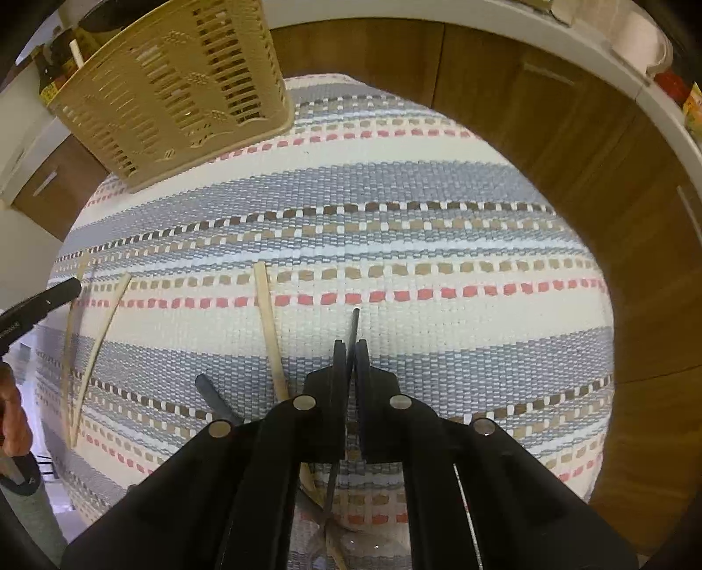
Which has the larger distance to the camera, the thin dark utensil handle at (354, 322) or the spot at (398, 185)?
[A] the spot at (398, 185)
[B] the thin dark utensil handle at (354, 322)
[A]
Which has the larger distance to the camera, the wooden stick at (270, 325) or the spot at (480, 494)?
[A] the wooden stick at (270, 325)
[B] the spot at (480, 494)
[A]
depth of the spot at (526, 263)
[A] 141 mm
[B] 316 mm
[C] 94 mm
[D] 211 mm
[A]
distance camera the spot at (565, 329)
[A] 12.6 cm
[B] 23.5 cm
[A]
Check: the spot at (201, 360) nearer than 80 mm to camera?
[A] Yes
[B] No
[B]
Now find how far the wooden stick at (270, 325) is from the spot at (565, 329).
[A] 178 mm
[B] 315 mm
[A]
